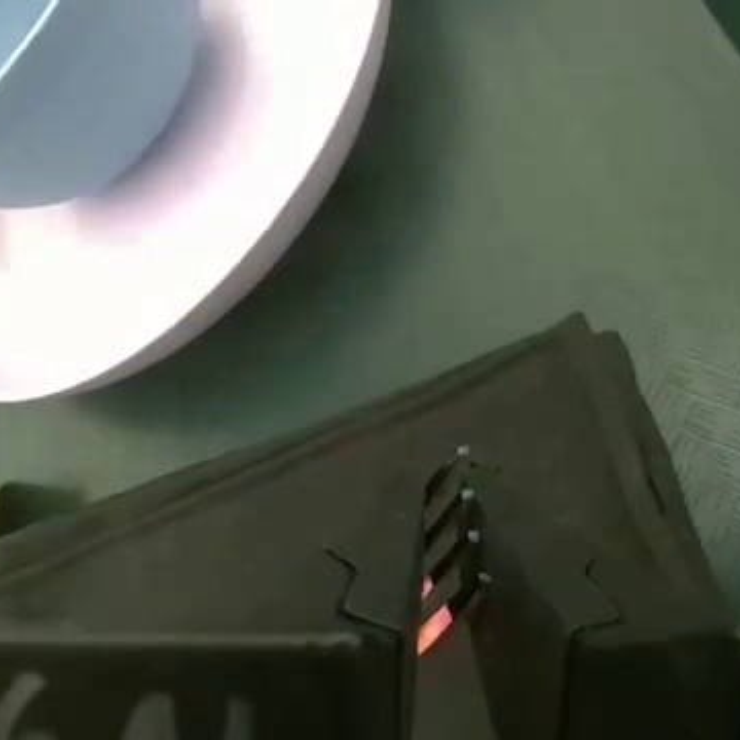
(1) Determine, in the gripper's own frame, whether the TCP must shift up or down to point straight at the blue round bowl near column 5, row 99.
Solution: up
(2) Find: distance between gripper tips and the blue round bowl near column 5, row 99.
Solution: 16.6 centimeters
